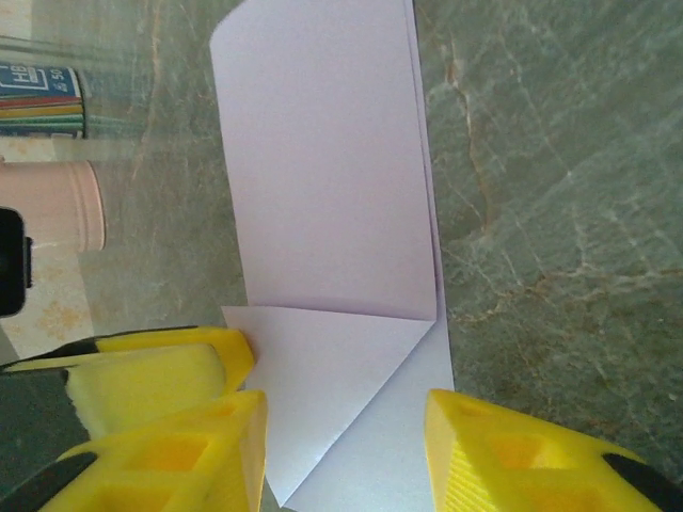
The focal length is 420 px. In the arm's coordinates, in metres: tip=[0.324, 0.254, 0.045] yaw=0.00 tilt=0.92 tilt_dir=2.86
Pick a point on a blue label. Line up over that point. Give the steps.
Blue label: at (19, 79)
Where the gripper would land: (428, 370)
Offset right in the image ≈ -0.403 m
Offset up in the image ≈ 0.119 m
Image right, in the arm's axes = (cos(yaw), sin(yaw)) = (cos(0.00), sin(0.00)) = (1.000, 0.000)
Image up, in the arm's axes = (-sin(yaw), cos(yaw)) = (0.000, 1.000)
Move = offset right * image right + offset up * image up = -0.403 * (1.000, 0.000) + 0.119 * (0.000, 1.000) = (-0.403, 0.119) m
Target = tip + move = (0.324, 0.254) + (-0.403, 0.119) = (-0.079, 0.373) m
Length of the move = sqrt((-0.403)^2 + 0.119^2) = 0.420 m
Lined up before moving (within 0.02 m)? 0.420 >= 0.02, so no
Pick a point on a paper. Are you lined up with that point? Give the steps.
Paper: at (318, 85)
Where the gripper would land: (428, 370)
Offset right in the image ≈ -0.045 m
Offset up in the image ≈ 0.076 m
Image right, in the arm's axes = (cos(yaw), sin(yaw)) = (cos(0.00), sin(0.00)) = (1.000, 0.000)
Image up, in the arm's axes = (-sin(yaw), cos(yaw)) = (0.000, 1.000)
Move = offset right * image right + offset up * image up = -0.045 * (1.000, 0.000) + 0.076 * (0.000, 1.000) = (-0.045, 0.076) m
Target = tip + move = (0.324, 0.254) + (-0.045, 0.076) = (0.279, 0.330) m
Length of the move = sqrt((-0.045)^2 + 0.076^2) = 0.088 m
Lined up (within 0.02 m)? 0.088 >= 0.02, so no
